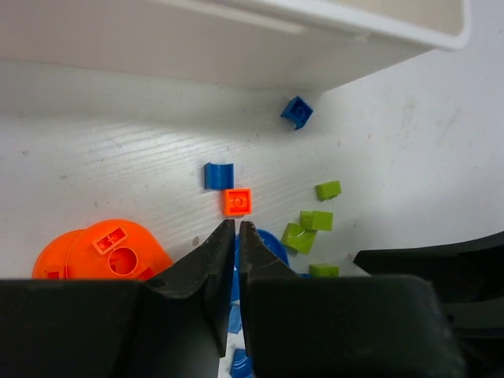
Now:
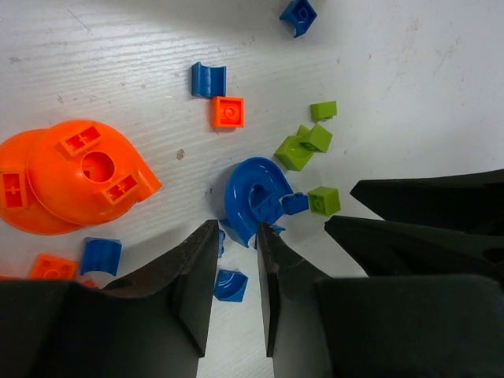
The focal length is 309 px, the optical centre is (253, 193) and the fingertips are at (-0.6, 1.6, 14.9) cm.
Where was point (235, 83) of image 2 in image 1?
[243, 175]
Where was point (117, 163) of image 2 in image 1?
[139, 256]
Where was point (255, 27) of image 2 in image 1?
[259, 126]
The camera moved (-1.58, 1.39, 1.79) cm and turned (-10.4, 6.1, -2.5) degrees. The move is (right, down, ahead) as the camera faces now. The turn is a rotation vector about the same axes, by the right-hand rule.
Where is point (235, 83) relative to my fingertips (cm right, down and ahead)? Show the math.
In image 1: (243, 175)
Lens distortion: small
Corrected for the turn = (243, 175) rotated by (10.4, -6.1, 2.5) degrees = (211, 116)
Disparity in y = 116 − 83 = 33 px
Pixels from centre = 116 − 193 = -77 px
Depth = (focal length × move down − pixels from centre × move ahead) ÷ disparity = (309 × 1.39 − (-77) × 1.79) ÷ 33 = (429.51 − (-137.83)) ÷ 33 = 567.34 ÷ 33 = 17.2 cm
Right of the camera = (x − centre x) × depth ÷ focal length = (235 − 253) × 17.2 ÷ 309 = -1.0 cm
Down from the camera = (y − centre y) × depth ÷ focal length = (83 − 193) × 17.2 ÷ 309 = -6.1 cm
Offset = (right, down, depth) − fingertips = (-1.0, -6.1, 17.2) − (-0.6, 1.6, 14.9) = (-0.4, -7.7, 2.3) cm
Is that point where the fingertips would close? no
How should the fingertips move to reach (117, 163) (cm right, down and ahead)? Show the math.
In image 1: (139, 256)
Lens distortion: small
Corrected for the turn = (139, 256) rotated by (10.4, -6.1, 2.5) degrees = (101, 195)
Disparity in y = 195 − 163 = 32 px
Pixels from centre = 195 − 193 = 2 px
Depth = (focal length × move down − pixels from centre × move ahead) ÷ disparity = (309 × 1.39 − 2 × 1.79) ÷ 32 = (429.51 − 3.58) ÷ 32 = 425.93 ÷ 32 = 13.3 cm
Right of the camera = (x − centre x) × depth ÷ focal length = (117 − 253) × 13.3 ÷ 309 = -5.9 cm
Down from the camera = (y − centre y) × depth ÷ focal length = (163 − 193) × 13.3 ÷ 309 = -1.3 cm
Offset = (right, down, depth) − fingertips = (-5.9, -1.3, 13.3) − (-0.6, 1.6, 14.9) = (-5.3, -2.9, -1.6) cm
Is that point where the fingertips would close? no
